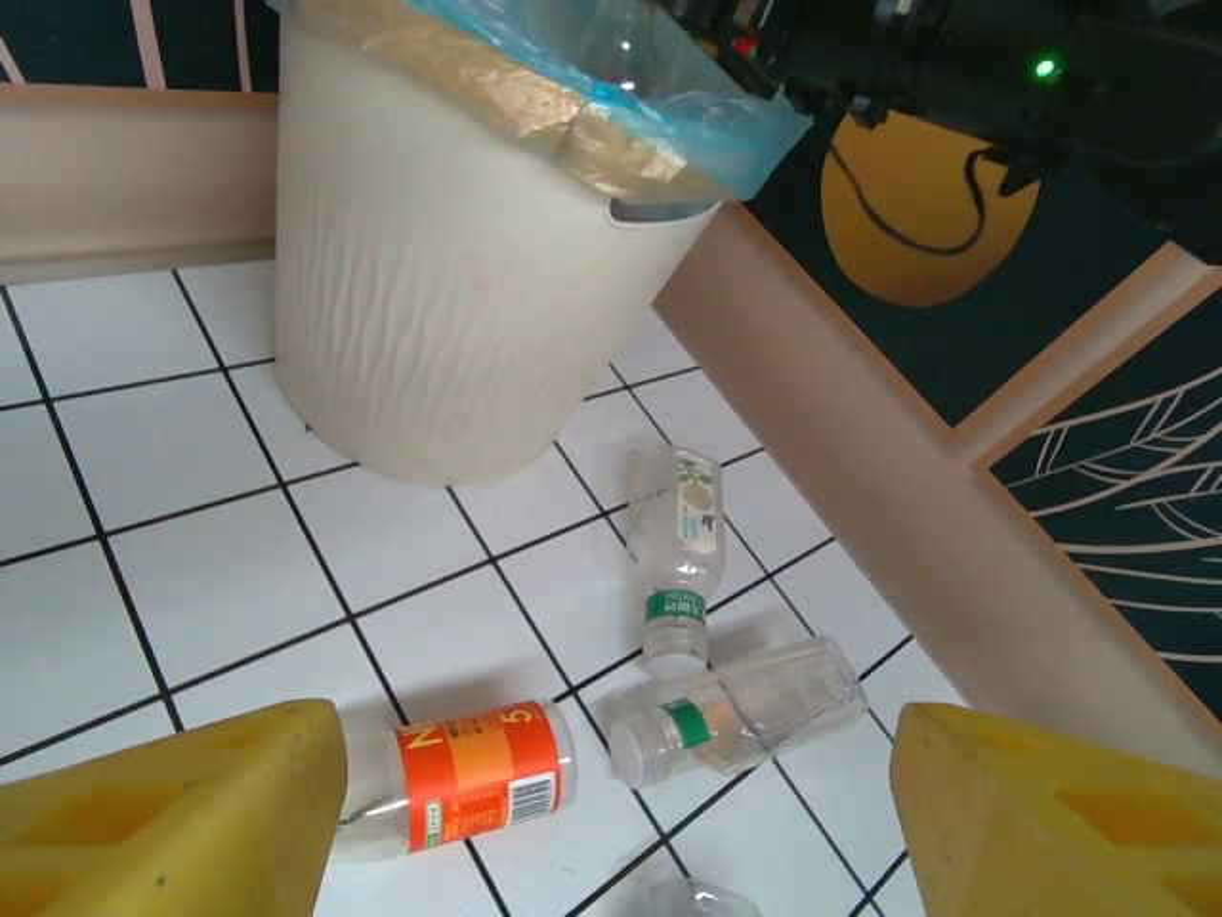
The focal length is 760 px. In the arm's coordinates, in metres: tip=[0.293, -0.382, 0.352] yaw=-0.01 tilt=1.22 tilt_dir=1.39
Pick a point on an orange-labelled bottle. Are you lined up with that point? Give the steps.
Orange-labelled bottle: at (478, 770)
Spot straight below the gripper: below the picture
Offset right in the picture ≈ 0.054 m
Offset up in the picture ≈ 0.091 m
Picture right, in the arm's axes = (cos(yaw), sin(yaw)) = (cos(-0.01), sin(-0.01)) = (1.000, -0.010)
Picture up, in the arm's axes = (-sin(yaw), cos(yaw)) = (0.010, 1.000)
Move = offset right × picture right + offset up × picture up = 0.054 × (1.000, -0.010) + 0.091 × (0.010, 1.000) = (0.055, 0.090) m
Goal = tip + move = (0.293, -0.382) + (0.055, 0.090) = (0.348, -0.292) m
Distance to move = √(0.055² + 0.090²) = 0.105 m
Lined up (within 0.02 m)? 0.105 ≥ 0.02, so no
